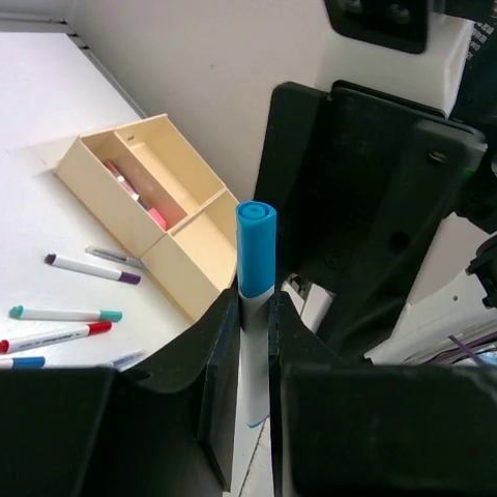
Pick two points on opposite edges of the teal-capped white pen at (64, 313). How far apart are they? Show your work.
Actual size ≈ 12.2 cm
Edge pixels: (9, 312), (121, 315)
Apparent size = √((121 − 9)² + (315 − 312)²) = 112 px
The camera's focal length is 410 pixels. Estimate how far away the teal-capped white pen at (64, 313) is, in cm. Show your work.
Distance = focal length × actual size ÷ apparent size = 410 × 12.2 ÷ 112 = 44.7 cm
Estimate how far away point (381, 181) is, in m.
0.171
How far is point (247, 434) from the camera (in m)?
0.563
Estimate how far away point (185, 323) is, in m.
0.589
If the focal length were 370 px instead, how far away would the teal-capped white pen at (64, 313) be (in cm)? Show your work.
Distance = focal length × actual size ÷ apparent size = 370 × 12.2 ÷ 112 = 40.3 cm
